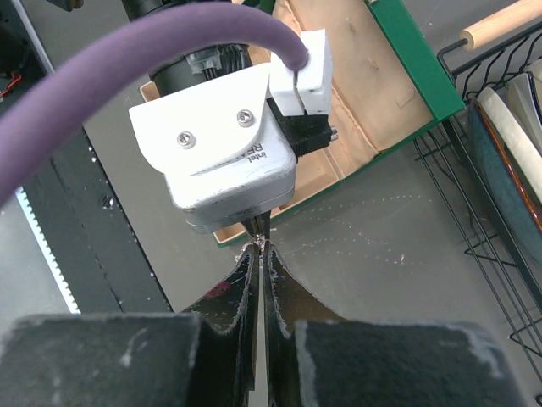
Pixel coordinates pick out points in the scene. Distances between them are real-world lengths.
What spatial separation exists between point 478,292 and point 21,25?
75.5 cm

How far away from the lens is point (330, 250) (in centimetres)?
45.2

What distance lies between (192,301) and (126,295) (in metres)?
0.093

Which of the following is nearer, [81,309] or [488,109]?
[488,109]

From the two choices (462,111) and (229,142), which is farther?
(462,111)

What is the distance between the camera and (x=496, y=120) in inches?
12.04

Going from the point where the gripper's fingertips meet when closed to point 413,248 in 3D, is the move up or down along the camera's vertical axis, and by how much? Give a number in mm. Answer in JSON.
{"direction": "down", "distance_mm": 36}

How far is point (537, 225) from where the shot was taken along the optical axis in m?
0.249

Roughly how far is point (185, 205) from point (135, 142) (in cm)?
42.1

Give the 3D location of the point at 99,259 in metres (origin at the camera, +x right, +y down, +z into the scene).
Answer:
(-0.240, 0.074, 0.462)

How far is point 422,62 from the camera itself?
243 millimetres

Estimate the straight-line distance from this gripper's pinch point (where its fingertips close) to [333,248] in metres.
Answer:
0.318

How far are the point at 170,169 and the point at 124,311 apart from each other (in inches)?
16.76

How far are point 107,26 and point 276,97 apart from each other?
0.517 m

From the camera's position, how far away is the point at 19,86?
48.0 cm

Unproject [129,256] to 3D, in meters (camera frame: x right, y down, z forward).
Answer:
(-0.198, 0.070, 0.462)

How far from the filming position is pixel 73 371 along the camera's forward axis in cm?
3.0

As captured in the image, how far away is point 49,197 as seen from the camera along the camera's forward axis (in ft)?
1.543

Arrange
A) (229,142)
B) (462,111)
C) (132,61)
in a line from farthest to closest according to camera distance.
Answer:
(462,111) > (229,142) > (132,61)

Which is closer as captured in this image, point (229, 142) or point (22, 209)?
point (229, 142)

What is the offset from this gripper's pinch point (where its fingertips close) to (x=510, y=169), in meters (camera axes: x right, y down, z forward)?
(0.189, -0.049, 0.105)

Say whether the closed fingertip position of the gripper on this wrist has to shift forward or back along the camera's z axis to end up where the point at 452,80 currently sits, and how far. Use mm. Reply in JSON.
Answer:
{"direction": "forward", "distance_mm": 122}

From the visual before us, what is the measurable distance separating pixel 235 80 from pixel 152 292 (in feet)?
1.349

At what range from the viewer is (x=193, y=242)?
461 mm

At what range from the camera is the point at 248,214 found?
0.124m

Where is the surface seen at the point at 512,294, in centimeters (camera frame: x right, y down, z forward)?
(32.0, 11.7, 43.4)

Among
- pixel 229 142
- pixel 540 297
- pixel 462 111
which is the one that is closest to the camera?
pixel 229 142
